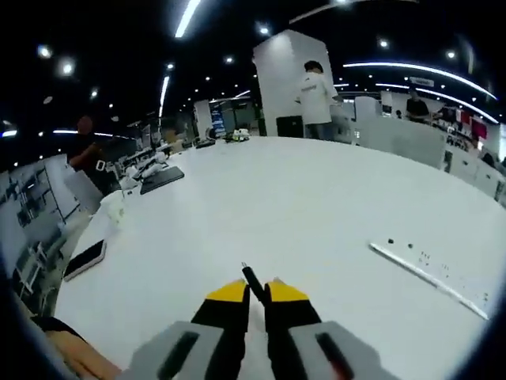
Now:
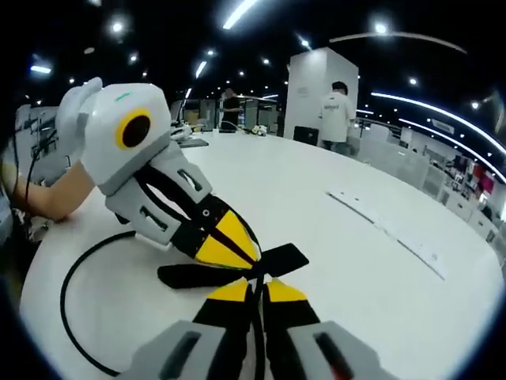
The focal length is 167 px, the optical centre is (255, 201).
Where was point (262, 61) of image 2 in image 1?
[225, 60]
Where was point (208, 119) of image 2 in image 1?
[186, 132]
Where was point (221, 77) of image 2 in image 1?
[188, 87]
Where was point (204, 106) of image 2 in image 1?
[180, 119]
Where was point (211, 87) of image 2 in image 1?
[181, 100]
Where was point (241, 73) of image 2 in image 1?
[207, 78]
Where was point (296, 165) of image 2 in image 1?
[302, 186]
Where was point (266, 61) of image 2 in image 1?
[229, 59]
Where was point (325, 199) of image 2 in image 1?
[372, 267]
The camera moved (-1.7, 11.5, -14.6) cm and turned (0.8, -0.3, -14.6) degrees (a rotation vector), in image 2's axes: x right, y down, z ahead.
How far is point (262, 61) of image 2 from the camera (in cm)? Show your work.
In image 1: (225, 60)
Lens distortion: too large to triangulate
Depth by eye ≈ 310.6 cm
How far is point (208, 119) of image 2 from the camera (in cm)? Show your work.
In image 1: (186, 132)
Lens distortion: too large to triangulate
Depth by eye ≈ 542.8 cm
